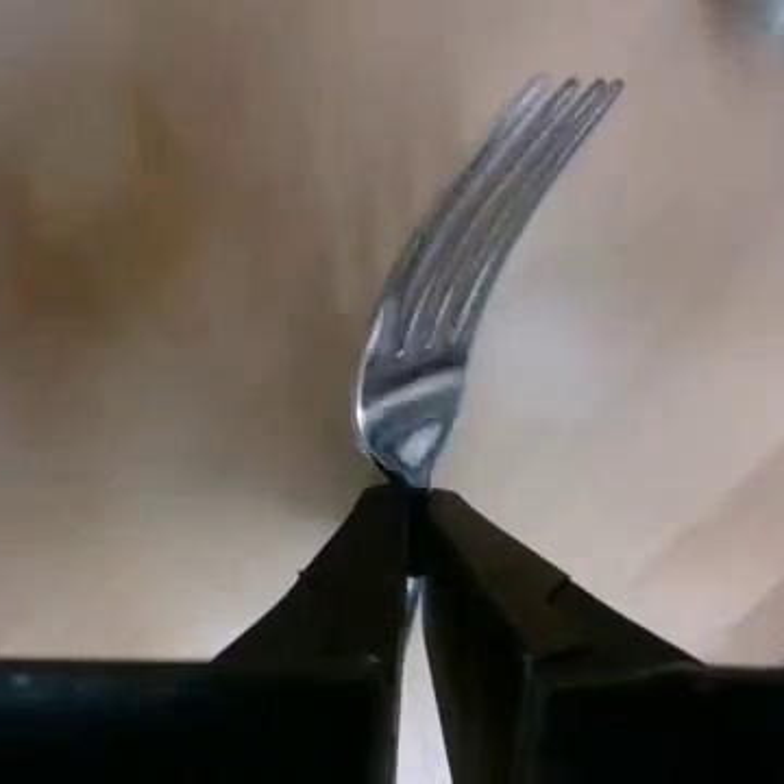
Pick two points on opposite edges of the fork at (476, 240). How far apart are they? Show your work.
Real size ≈ 5.6 cm
Edges: (370, 457), (552, 85)
Apparent size = √((552 - 370)² + (457 - 85)²) = 414 px
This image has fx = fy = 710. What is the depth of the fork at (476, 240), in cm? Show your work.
Distance = focal length × real size / apparent size = 710 × 5.6 / 414 = 9.6 cm
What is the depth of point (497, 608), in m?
0.066
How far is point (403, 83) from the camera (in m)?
0.082
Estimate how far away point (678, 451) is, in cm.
13.8
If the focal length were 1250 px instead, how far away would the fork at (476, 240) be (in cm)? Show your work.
Distance = focal length × real size / apparent size = 1250 × 5.6 / 414 = 16.9 cm
